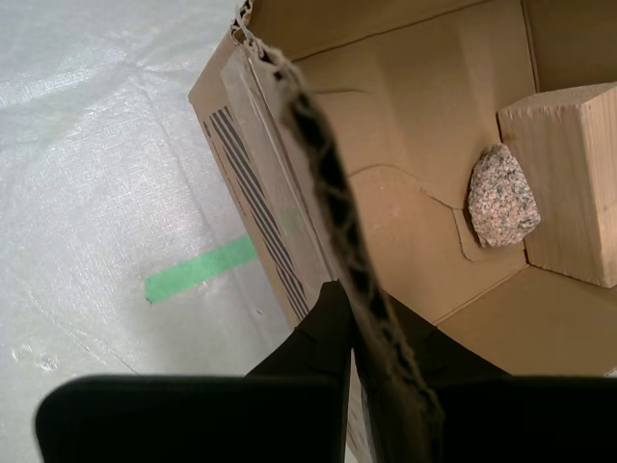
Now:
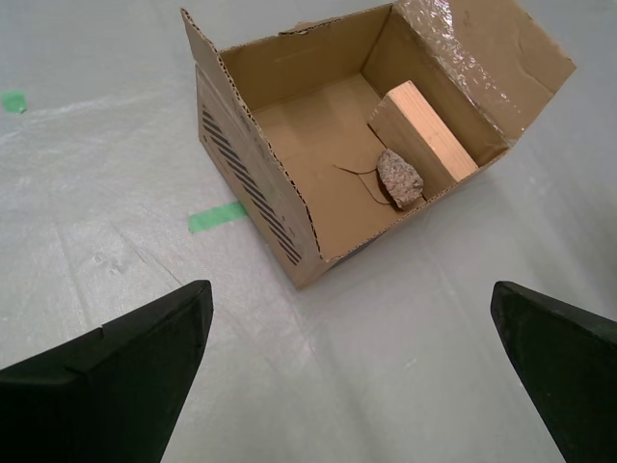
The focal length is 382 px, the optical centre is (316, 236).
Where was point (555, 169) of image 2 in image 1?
out of view
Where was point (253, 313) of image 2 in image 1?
hidden
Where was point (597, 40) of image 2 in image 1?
out of view
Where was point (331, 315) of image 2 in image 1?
hidden
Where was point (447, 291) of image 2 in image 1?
hidden
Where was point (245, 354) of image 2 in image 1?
out of view
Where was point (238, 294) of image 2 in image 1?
hidden
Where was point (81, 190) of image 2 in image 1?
out of view
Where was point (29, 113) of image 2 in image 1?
out of view
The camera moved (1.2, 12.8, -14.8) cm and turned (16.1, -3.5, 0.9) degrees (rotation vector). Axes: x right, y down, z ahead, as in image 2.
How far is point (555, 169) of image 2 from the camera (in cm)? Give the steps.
Same point in image 1: out of view, so can't triangulate
Depth ~ 53.6 cm
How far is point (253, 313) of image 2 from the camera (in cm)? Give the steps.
Same point in image 1: hidden, so can't triangulate
Depth ~ 36.9 cm
